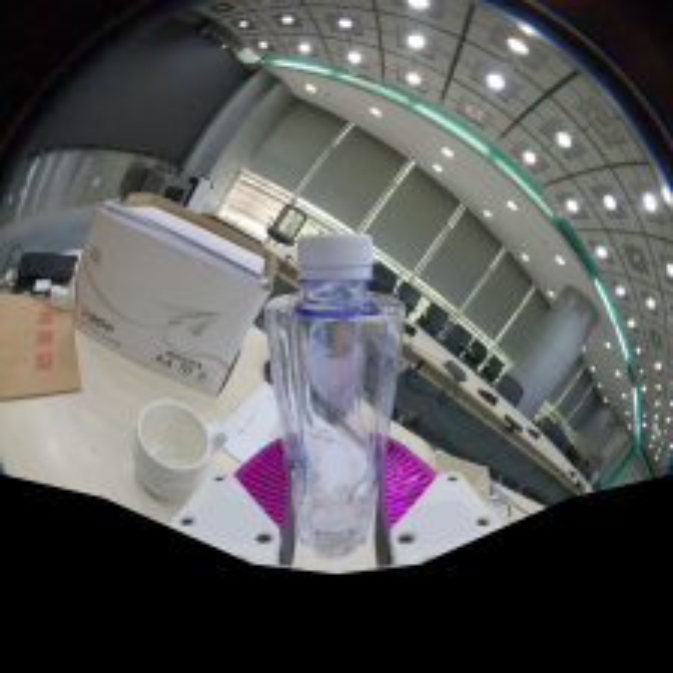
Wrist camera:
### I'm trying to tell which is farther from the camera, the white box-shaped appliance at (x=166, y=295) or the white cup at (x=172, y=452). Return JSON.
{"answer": "white box-shaped appliance"}

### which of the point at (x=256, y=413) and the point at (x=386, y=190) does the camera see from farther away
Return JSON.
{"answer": "point at (x=386, y=190)"}

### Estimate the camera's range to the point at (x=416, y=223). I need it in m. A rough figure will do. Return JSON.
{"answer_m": 4.6}

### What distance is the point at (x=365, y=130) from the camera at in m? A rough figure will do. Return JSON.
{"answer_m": 3.8}

